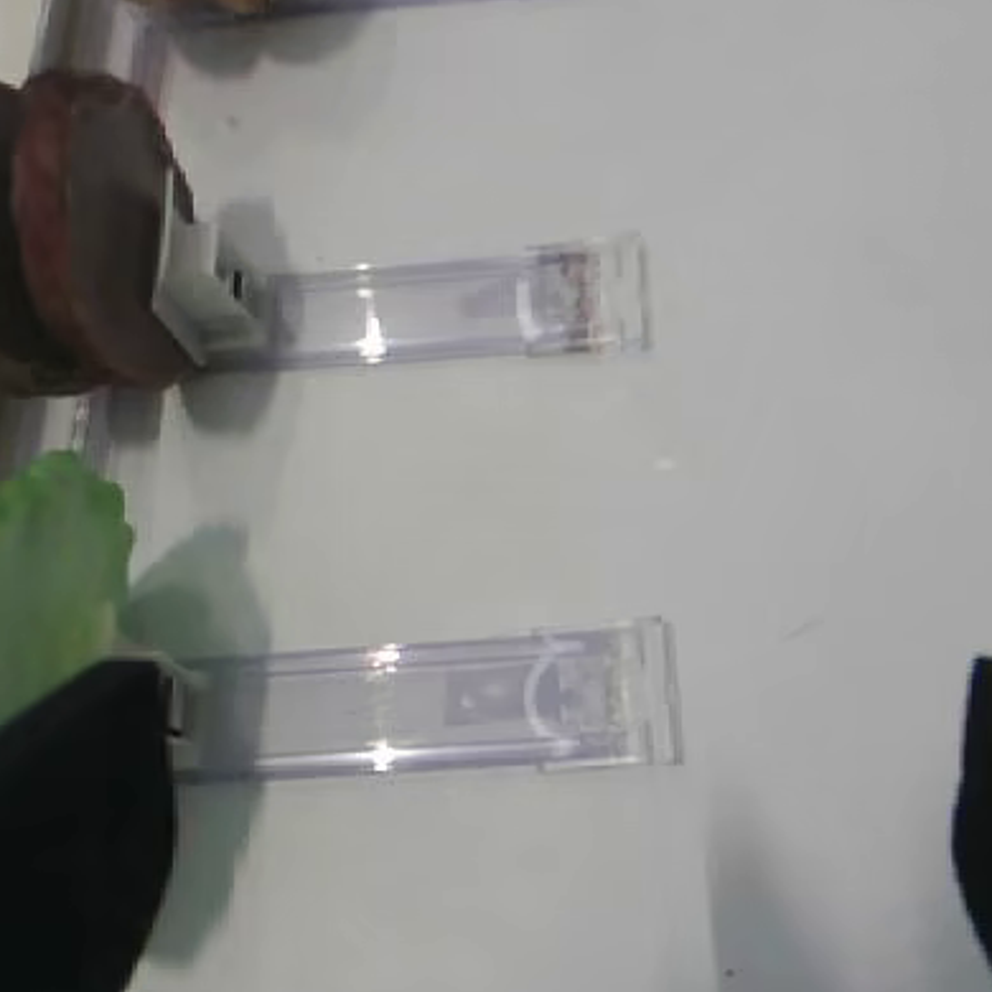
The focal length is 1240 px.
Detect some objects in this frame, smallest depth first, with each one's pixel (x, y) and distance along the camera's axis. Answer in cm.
1. brown toy patty: [92, 158]; 32.3 cm
2. clear plastic strip: [545, 700]; 33.7 cm
3. clear plastic strip: [581, 296]; 38.8 cm

